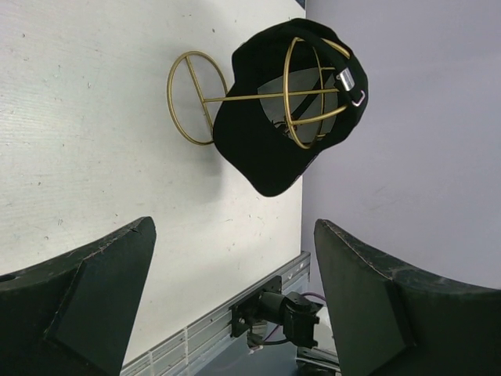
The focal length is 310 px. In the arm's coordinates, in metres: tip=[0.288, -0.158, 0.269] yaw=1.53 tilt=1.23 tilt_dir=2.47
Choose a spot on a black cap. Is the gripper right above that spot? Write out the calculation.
Black cap: pixel (262, 149)
Spot straight below the gripper: (7, 205)
Gap right in the image: about 0.289 m
Gap up in the image: about 0.073 m
Image right, in the arm's axes = (cos(yaw), sin(yaw)) = (cos(1.53), sin(1.53)) = (0.041, 0.999)
Image up, in the arm's axes = (-sin(yaw), cos(yaw)) = (-0.999, 0.041)
Move = gap right * image right + gap up * image up = 0.289 * (0.041, 0.999) + 0.073 * (-0.999, 0.041) = (-0.061, 0.292) m
Target = tip + move = (0.288, -0.158) + (-0.061, 0.292) = (0.227, 0.134) m
Distance to move = sqrt((-0.061)^2 + 0.292^2) = 0.298 m
Lined up (within 0.02 m)? 0.298 >= 0.02, so no
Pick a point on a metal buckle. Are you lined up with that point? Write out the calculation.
Metal buckle: pixel (345, 77)
Spot straight below the gripper: (7, 205)
Gap right in the image: about 0.215 m
Gap up in the image: about 0.136 m
Image right, in the arm's axes = (cos(yaw), sin(yaw)) = (cos(1.53), sin(1.53)) = (0.041, 0.999)
Image up, in the arm's axes = (-sin(yaw), cos(yaw)) = (-0.999, 0.041)
Move = gap right * image right + gap up * image up = 0.215 * (0.041, 0.999) + 0.136 * (-0.999, 0.041) = (-0.127, 0.220) m
Target = tip + move = (0.288, -0.158) + (-0.127, 0.220) = (0.161, 0.062) m
Distance to move = sqrt((-0.127)^2 + 0.220^2) = 0.254 m
Lined up (within 0.02 m)? 0.254 >= 0.02, so no
